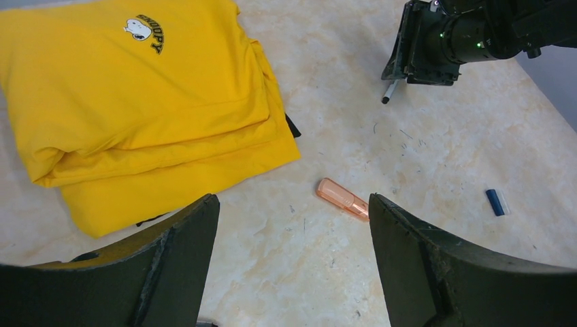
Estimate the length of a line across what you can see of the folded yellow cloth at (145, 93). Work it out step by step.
Physical size ~ 29.3 cm
Edge pixels: (14, 135), (265, 55)
Size in the image = sqrt((265 - 14)**2 + (135 - 55)**2) = 263 px
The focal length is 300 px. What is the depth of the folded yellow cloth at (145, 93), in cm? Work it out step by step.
Depth = focal length * physical size / size in the image = 300 * 29.3 / 263 = 33.4 cm
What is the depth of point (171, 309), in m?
0.09
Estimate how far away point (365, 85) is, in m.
0.48
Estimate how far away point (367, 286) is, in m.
0.36
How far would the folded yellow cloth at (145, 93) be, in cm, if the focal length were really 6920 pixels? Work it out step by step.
Depth = focal length * physical size / size in the image = 6920 * 29.3 / 263 = 770.9 cm
